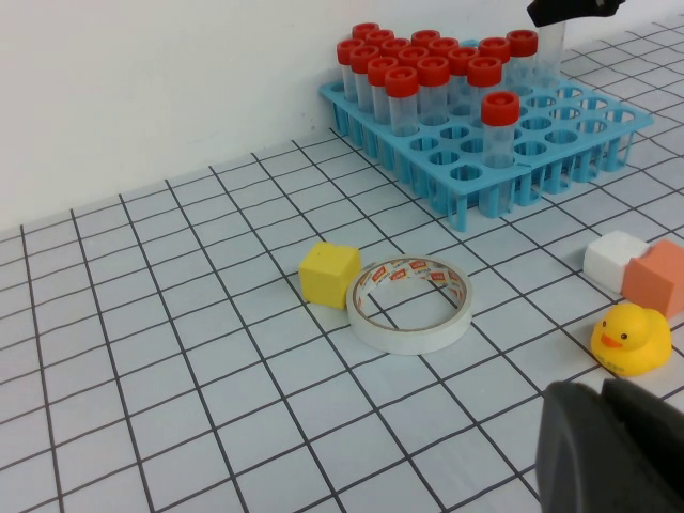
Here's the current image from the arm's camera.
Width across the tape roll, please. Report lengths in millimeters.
88
